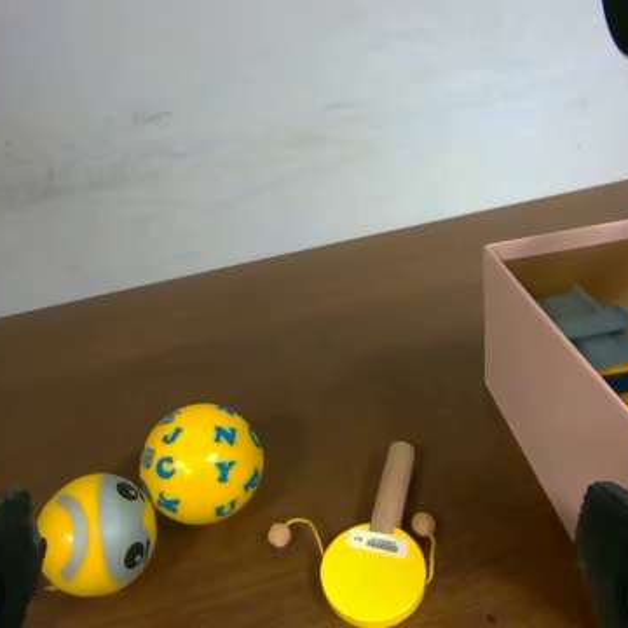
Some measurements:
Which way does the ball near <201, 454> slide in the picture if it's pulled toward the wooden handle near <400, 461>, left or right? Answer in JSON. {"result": "right"}
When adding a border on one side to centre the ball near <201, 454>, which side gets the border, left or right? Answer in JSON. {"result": "left"}
